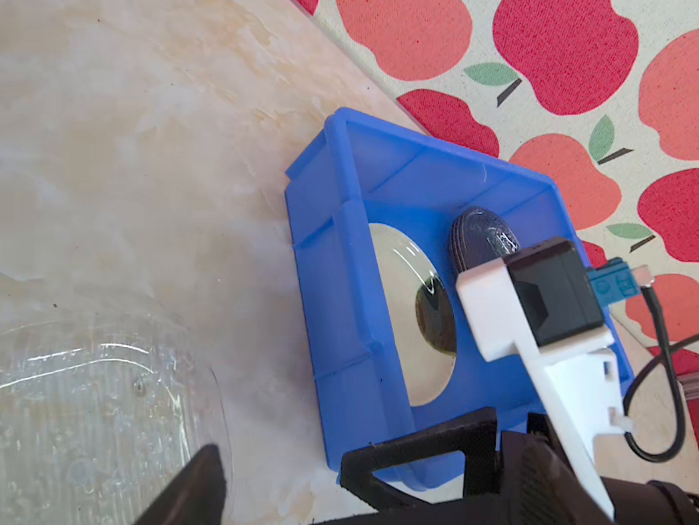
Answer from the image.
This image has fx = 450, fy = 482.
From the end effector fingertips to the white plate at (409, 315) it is 331 mm.
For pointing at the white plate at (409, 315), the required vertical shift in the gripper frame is down.
